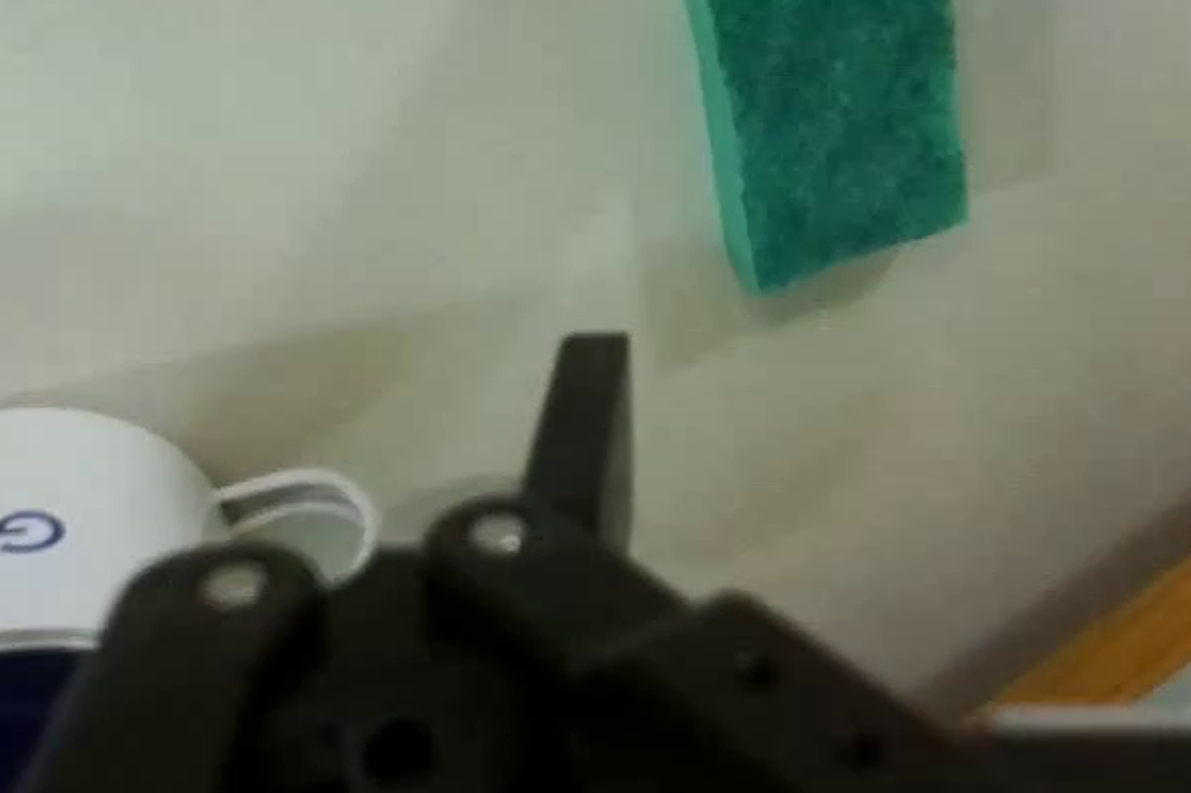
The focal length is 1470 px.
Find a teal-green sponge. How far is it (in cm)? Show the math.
Location: (820, 5)
Edges: (708, 118), (954, 79)
Apparent size = √((954 − 708)² + (118 − 79)²) = 249 px
True size ≈ 6.1 cm
Distance from the camera = focal length × true size / apparent size = 1470 × 6.1 / 249 = 36.0 cm
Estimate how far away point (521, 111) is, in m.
0.339
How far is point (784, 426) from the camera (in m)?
0.409
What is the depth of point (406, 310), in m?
0.350
